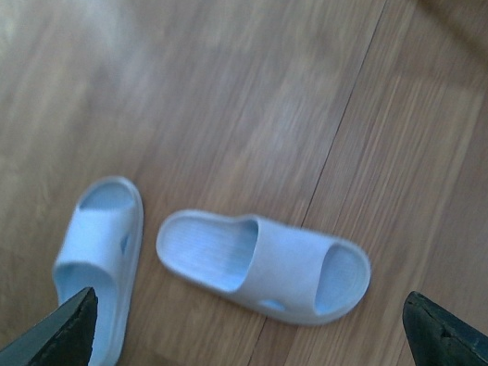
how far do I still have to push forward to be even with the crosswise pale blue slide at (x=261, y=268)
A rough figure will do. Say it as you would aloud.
Twenty-four centimetres.
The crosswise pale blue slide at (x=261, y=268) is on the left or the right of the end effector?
Right.
